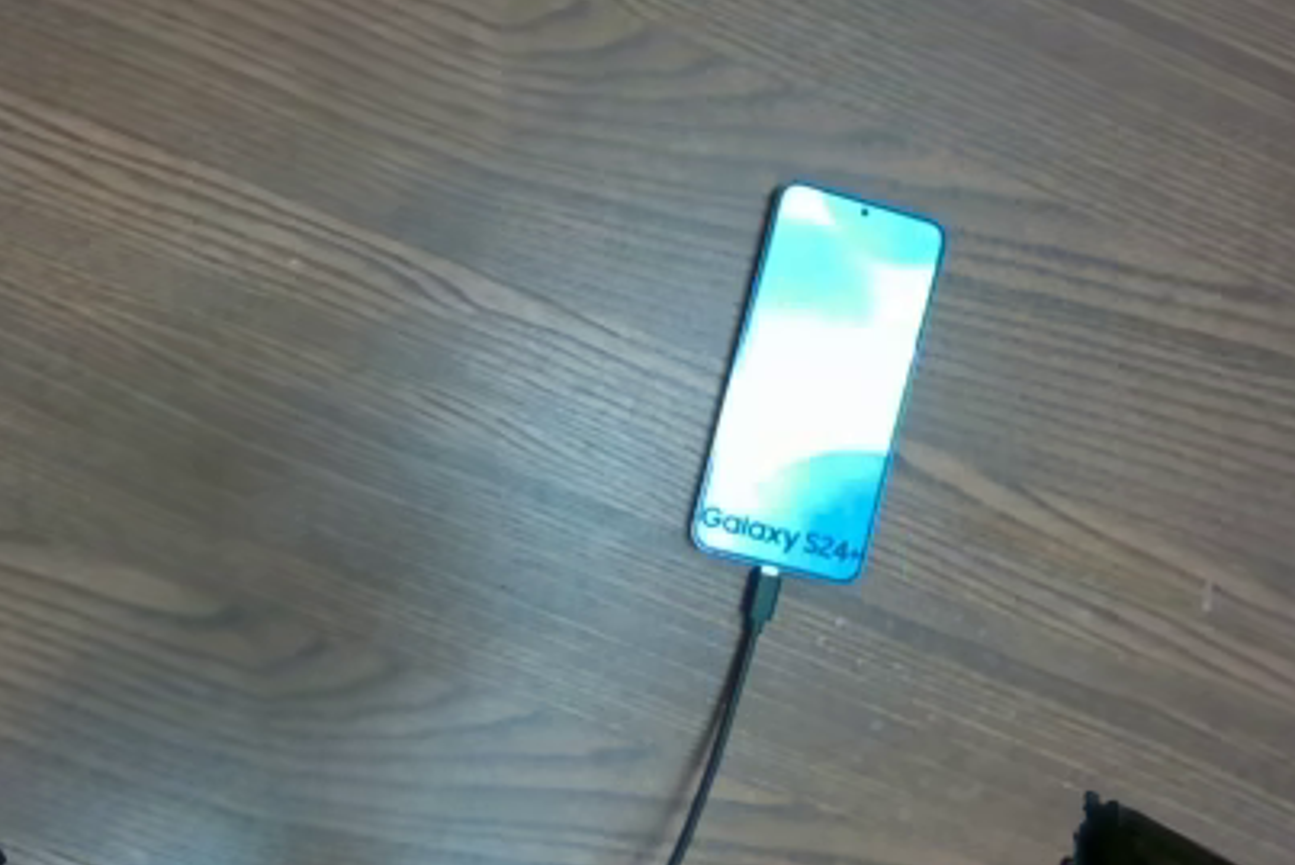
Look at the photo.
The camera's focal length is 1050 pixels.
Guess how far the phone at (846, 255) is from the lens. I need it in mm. 432
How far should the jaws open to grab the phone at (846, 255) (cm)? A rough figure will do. 7
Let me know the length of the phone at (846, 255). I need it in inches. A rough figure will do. 6
